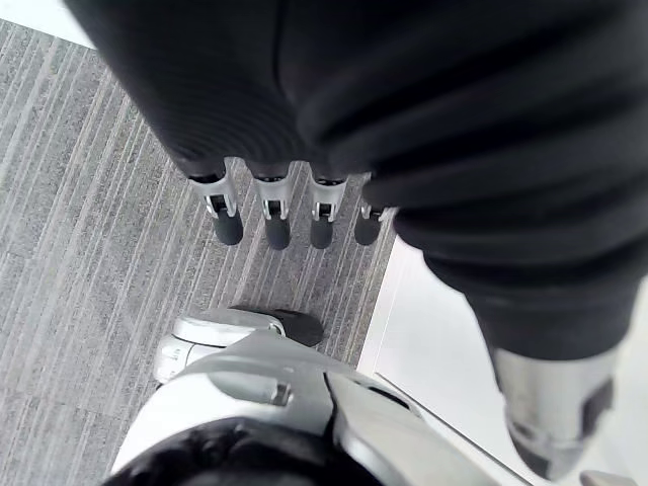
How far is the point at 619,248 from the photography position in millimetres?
61

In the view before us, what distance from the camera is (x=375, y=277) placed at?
2.003 feet

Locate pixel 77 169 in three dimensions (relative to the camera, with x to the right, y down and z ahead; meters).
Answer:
(-0.450, -0.144, 0.537)

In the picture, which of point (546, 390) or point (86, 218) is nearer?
point (546, 390)

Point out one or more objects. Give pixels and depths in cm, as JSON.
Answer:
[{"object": "grey floor", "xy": [82, 203], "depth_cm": 53.5}]

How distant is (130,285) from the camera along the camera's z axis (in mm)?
540

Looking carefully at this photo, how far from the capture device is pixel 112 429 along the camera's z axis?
529 millimetres

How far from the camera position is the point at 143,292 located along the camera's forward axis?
0.543 meters

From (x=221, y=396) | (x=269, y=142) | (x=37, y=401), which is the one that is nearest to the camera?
(x=269, y=142)

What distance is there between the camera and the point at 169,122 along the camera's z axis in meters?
0.077

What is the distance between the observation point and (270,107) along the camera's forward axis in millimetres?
70

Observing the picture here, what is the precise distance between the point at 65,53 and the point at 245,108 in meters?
0.734

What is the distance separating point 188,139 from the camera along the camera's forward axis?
8.4 cm

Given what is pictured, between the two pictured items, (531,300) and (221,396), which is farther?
(221,396)

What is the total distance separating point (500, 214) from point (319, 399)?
0.297 feet

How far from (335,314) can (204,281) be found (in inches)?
9.91

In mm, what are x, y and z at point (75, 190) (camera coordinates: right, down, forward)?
(-452, -107, 535)

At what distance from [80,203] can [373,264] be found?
0.538 meters
